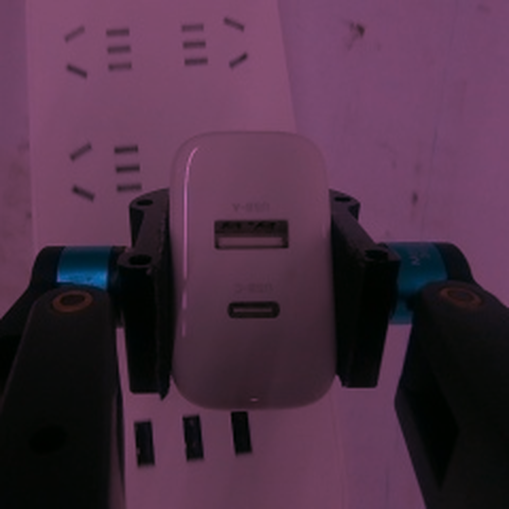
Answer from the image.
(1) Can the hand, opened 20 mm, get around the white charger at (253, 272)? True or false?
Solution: false
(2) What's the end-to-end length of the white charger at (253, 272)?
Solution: 59 mm
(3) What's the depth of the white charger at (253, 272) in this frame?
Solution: 96 mm
